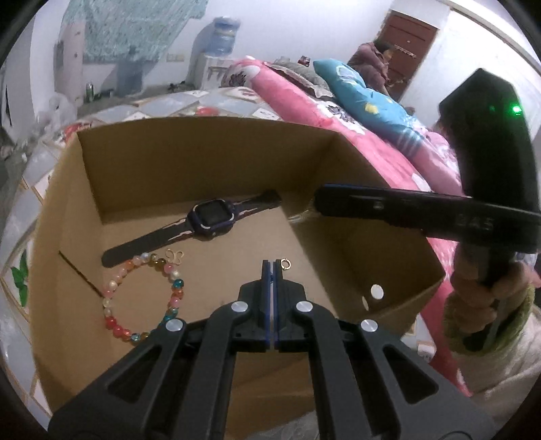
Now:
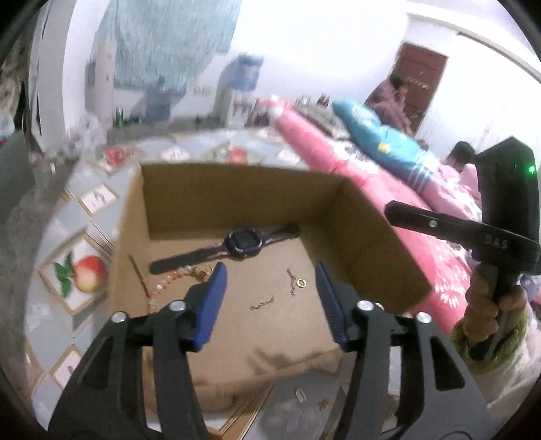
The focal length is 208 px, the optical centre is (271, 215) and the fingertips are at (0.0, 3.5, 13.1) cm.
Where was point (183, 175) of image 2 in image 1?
[133, 138]
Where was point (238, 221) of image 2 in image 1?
[207, 191]
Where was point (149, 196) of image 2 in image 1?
[94, 168]
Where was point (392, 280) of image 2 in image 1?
[396, 258]
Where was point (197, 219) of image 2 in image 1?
[154, 191]
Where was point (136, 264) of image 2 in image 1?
[67, 258]
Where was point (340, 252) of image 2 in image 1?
[331, 224]
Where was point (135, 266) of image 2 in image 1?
[68, 261]
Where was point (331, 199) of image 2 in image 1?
[317, 160]
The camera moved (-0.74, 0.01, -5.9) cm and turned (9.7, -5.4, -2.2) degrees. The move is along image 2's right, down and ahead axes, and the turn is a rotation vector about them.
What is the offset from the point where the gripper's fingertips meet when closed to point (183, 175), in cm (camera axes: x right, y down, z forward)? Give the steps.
Match in image 1: (133, 138)
Lens distortion: too large to triangulate
Estimated depth: about 22.5 cm
Right of the camera: about -10.3 cm
Down from the camera: about -4.7 cm
From the fingertips = (right, down, depth) - fingertips = (-10.3, -4.7, 22.5) - (0.0, 3.5, 13.1) = (-10.3, -8.2, 9.4) cm
Between the fingers? no
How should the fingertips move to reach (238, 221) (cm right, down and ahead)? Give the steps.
Match in image 1: (207, 191)
Lens distortion: too large to triangulate
Estimated depth: about 30.7 cm
Right of the camera = (x - centre x) * depth / focal length = (238 - 271) * 30.7 / 208 = -4.9 cm
Down from the camera = (y - centre y) * depth / focal length = (221 - 215) * 30.7 / 208 = 0.9 cm
From the fingertips = (right, down, depth) - fingertips = (-4.9, 0.9, 30.7) - (0.0, 3.5, 13.1) = (-4.9, -2.6, 17.6) cm
Between the fingers? no
